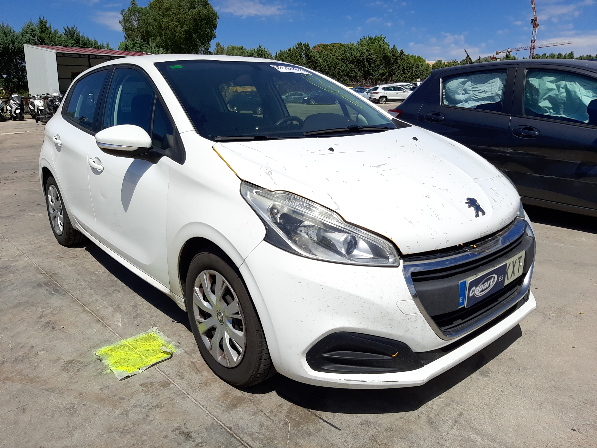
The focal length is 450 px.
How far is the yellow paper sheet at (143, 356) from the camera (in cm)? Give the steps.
Opposite edges: (108, 368), (174, 342)
True size ≈ 34.9 cm
Size in pixels = sqrt((174 - 108)^2 + (368 - 342)^2) = 71 px
Depth = focal length * true size / size in pixels = 450 * 34.9 / 71 = 221.2 cm
